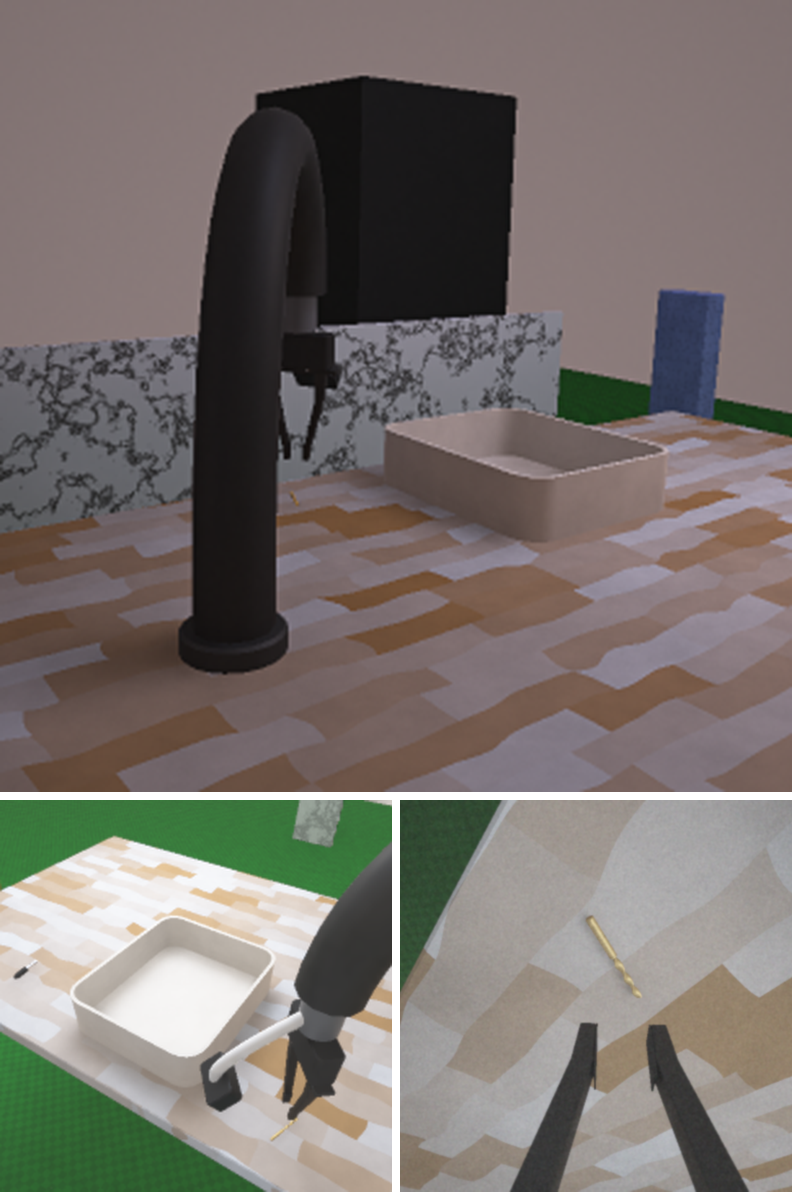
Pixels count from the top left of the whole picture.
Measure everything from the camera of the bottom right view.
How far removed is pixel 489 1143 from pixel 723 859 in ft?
1.013

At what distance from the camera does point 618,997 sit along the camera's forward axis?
0.583ft

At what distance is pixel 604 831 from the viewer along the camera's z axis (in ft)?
0.400

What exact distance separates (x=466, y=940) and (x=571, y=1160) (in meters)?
0.262

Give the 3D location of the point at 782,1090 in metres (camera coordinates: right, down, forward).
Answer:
(0.135, 0.068, 0.232)

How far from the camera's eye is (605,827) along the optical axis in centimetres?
12.1

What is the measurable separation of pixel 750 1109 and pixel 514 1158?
0.769 feet

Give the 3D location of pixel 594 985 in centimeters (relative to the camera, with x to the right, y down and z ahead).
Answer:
(-0.1, -0.6, 17.2)

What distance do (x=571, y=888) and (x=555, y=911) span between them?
1.4 cm

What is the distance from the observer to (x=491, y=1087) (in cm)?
24.3

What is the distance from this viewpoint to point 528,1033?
0.200m

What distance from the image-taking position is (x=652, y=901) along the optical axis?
0.140 m

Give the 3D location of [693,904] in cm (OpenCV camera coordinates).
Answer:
(4.3, -4.0, 14.0)

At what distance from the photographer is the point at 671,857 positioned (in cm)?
12.7

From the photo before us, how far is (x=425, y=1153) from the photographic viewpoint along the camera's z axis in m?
0.331

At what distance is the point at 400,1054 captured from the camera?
0.220 m
